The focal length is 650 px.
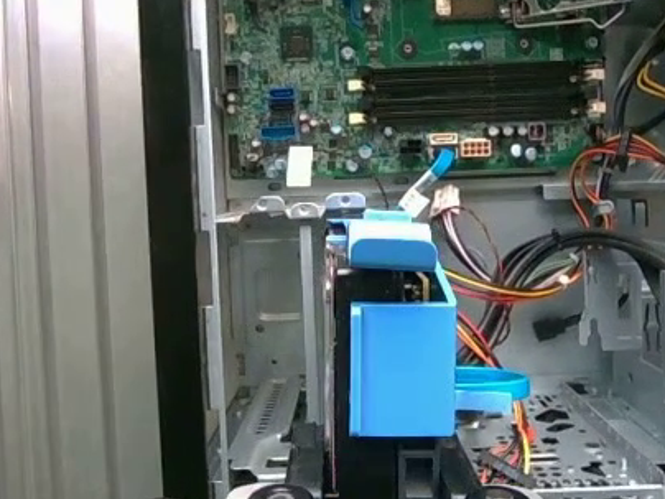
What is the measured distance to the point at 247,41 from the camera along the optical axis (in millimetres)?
415

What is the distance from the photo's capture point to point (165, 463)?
27.8 cm

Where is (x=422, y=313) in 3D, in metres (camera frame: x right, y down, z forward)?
(0.016, 0.012, 0.121)

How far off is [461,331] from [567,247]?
0.082 metres

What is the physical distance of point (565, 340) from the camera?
1.447ft

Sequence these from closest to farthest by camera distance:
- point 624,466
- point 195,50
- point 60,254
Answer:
point 195,50 → point 624,466 → point 60,254

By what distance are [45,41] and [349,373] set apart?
406mm

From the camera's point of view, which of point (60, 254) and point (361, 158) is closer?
point (361, 158)

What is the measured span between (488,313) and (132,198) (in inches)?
9.71

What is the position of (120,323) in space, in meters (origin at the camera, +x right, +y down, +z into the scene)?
(-0.145, 0.051, 0.454)

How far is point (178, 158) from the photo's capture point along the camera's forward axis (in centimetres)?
26.6

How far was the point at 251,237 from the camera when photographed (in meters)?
0.442

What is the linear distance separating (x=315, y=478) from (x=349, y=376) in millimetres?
20

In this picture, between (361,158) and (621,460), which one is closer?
(621,460)

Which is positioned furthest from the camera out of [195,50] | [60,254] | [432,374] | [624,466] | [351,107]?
[60,254]

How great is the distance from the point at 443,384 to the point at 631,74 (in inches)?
13.70

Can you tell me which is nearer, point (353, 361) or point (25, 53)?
point (353, 361)

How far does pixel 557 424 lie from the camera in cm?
38.3

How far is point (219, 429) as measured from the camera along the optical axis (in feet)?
0.928

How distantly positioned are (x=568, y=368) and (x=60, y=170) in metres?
0.372

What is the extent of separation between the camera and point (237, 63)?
1.366ft

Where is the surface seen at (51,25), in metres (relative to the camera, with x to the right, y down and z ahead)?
(-0.193, -0.153, 0.436)

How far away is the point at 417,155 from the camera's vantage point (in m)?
0.417
